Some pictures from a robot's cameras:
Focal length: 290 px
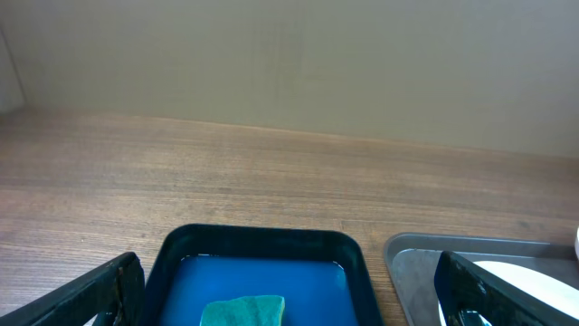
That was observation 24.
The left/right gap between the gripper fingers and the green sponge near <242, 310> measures 4 centimeters left.
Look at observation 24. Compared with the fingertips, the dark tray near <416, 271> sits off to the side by 14 centimeters right.
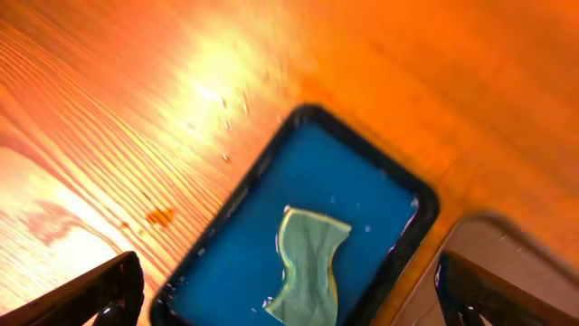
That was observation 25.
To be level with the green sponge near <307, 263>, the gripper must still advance 15 centimeters.
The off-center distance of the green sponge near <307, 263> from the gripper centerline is 2 centimeters right.
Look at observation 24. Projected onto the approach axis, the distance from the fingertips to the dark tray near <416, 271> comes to 17 centimeters.
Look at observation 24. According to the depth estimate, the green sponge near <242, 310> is 23 centimeters from the camera.
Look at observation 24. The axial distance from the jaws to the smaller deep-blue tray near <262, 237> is 17 centimeters.
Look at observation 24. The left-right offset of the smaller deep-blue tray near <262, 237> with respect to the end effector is 3 centimeters left.
